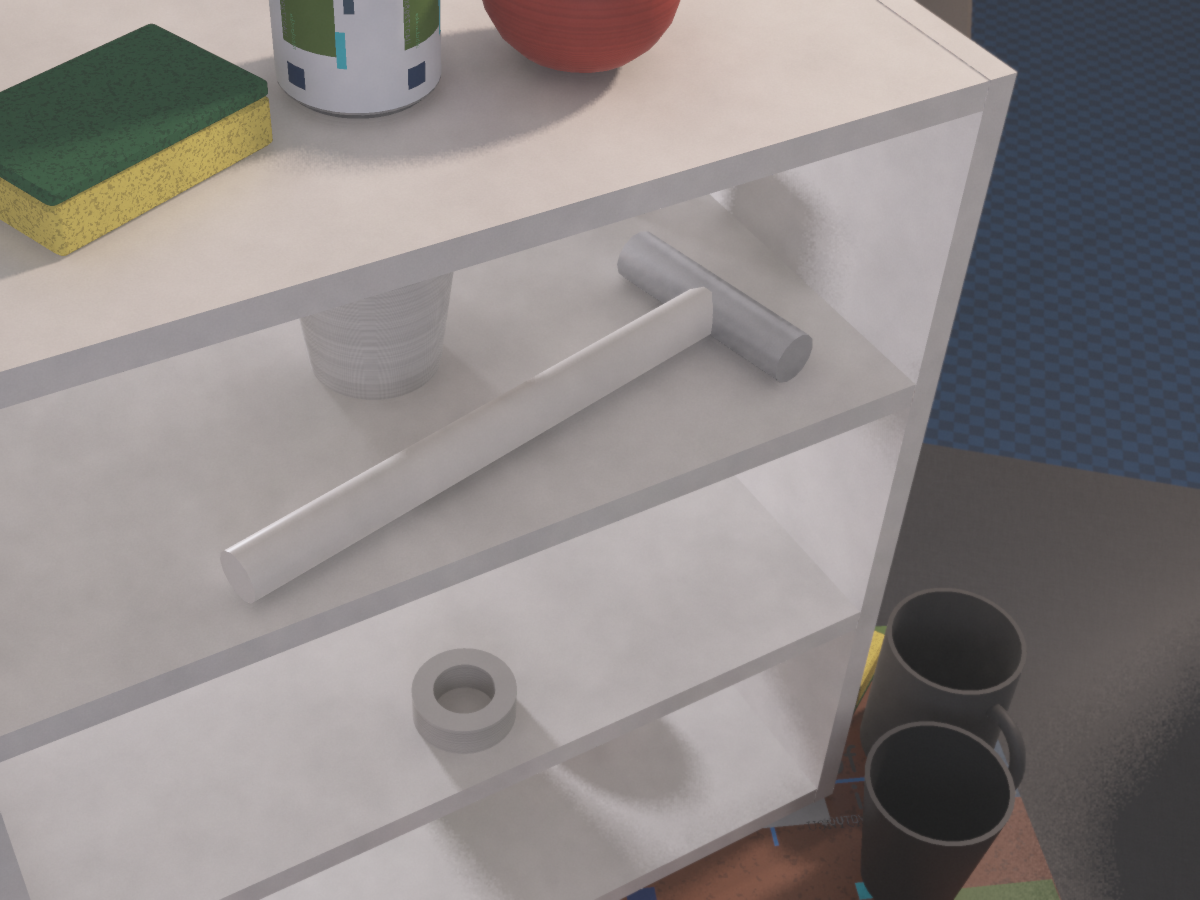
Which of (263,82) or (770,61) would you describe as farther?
(770,61)

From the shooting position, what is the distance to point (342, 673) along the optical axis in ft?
2.837

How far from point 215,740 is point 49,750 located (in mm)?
82

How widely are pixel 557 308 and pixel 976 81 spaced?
0.246 m

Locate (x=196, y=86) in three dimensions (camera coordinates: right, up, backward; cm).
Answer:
(-14.8, 13.3, -59.7)

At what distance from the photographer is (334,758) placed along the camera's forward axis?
0.825m

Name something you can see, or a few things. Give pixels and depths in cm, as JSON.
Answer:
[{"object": "mug", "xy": [950, 657], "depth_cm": 108.1}, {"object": "hammer", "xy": [526, 412], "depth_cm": 73.7}]

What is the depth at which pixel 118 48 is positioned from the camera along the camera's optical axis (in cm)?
61.4

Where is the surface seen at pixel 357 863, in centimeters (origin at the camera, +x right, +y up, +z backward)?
(-14.5, -24.7, -97.4)

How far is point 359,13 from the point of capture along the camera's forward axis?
0.603 metres

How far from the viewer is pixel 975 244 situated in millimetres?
2551

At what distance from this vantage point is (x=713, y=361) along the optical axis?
0.806 m

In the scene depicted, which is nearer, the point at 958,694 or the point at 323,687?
the point at 323,687

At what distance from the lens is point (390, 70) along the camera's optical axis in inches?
24.55

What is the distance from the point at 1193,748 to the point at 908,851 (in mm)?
277

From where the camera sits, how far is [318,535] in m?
0.676

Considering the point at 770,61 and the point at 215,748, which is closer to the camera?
the point at 770,61

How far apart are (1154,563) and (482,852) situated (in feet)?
1.835
